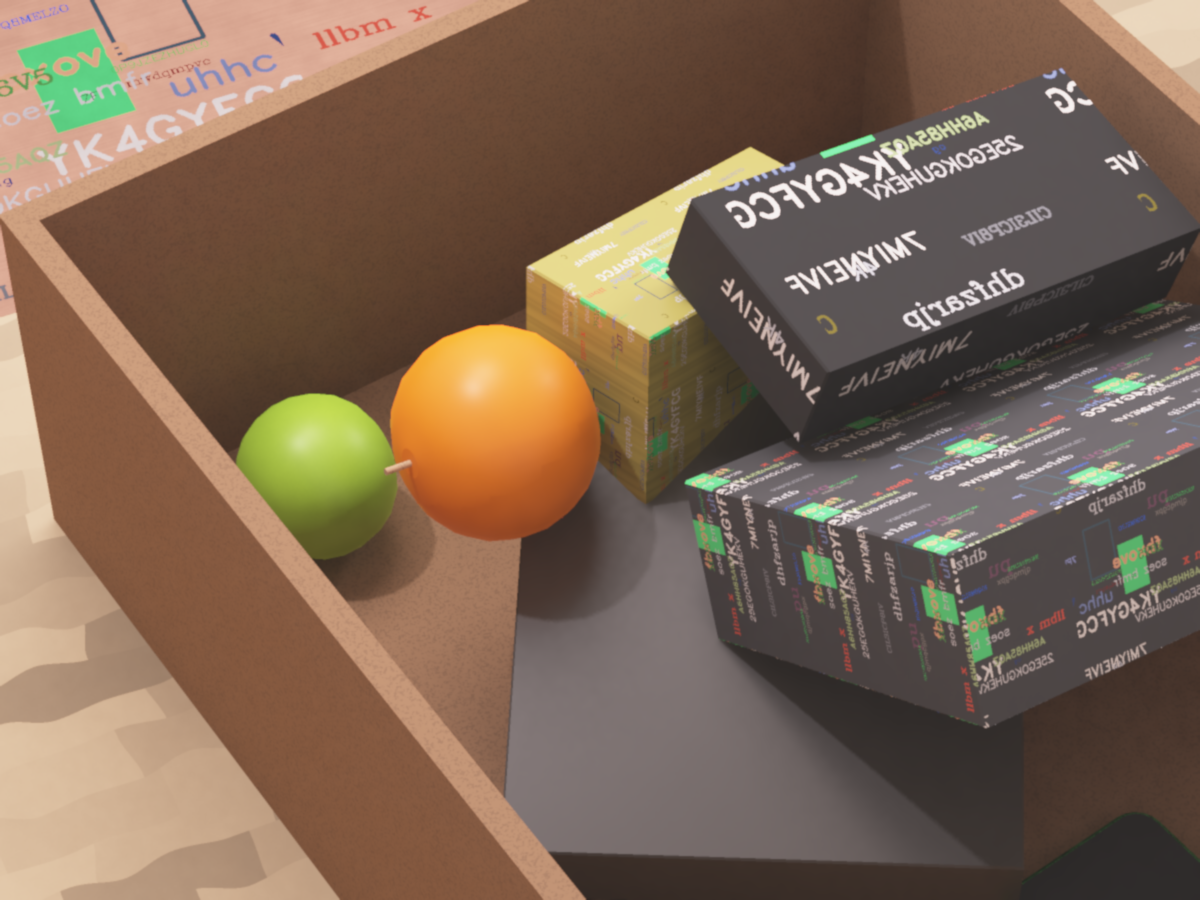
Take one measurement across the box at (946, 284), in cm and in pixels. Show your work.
Physical span ≈ 9.5 cm
Endpoints: (885, 130), (981, 370)
Apparent span = √((981 − 885)² + (370 − 130)²) = 258 px
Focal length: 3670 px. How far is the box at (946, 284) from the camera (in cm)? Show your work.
Distance from the camera = focal length × physical span / apparent span = 3670 × 9.5 / 258 = 135.1 cm
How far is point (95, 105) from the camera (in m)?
2.705
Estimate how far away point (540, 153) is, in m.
1.466
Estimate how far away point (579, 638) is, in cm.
132.5
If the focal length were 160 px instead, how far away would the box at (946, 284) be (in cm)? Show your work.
Distance from the camera = focal length × physical span / apparent span = 160 × 9.5 / 258 = 5.9 cm
